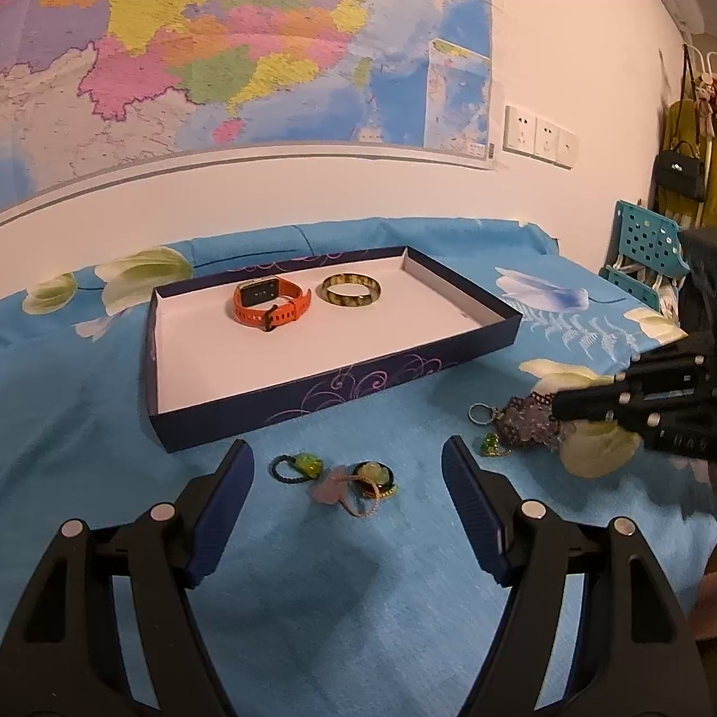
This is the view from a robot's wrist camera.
Input: With the gripper fingers opening to 150 millimeters, is the orange watch too wide to fit between them? Write 1 for yes and 0 for no.
Output: 0
Input: Toward the orange watch seen at column 256, row 292, how far does the blue flowered cloth seen at column 323, row 611 need to go in each camera direction: left/right, up/down, forward/back? (in millimeters)
Output: Left 77 millimeters, then up 170 millimeters, then forward 200 millimeters.
Input: When the shallow white-lined box tray seen at column 219, row 376 is moved to the blue flowered cloth seen at column 323, row 611, is the motion up or down in the image?
Output: Down.
Input: The blue flowered cloth seen at column 323, row 611 is the goal; which way does the shallow white-lined box tray seen at column 219, row 376 move relative to the camera: farther or closer?
Output: Closer.
